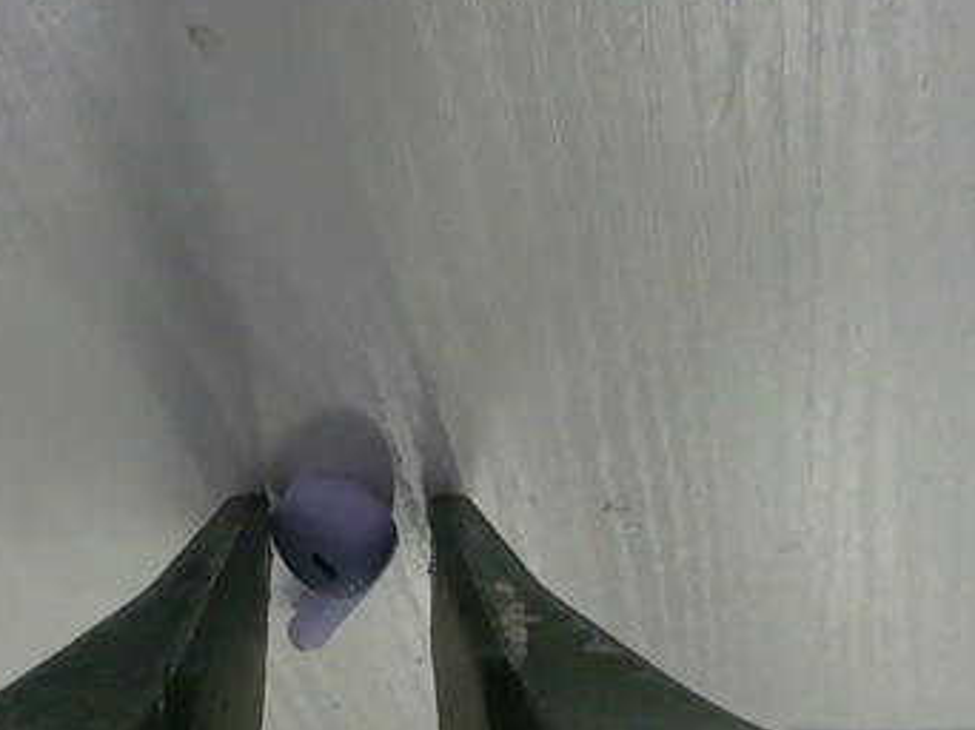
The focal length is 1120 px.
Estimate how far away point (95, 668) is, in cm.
8.8
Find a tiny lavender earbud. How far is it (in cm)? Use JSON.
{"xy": [329, 526], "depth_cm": 14.1}
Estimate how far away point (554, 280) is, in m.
0.12
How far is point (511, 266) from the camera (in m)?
0.12
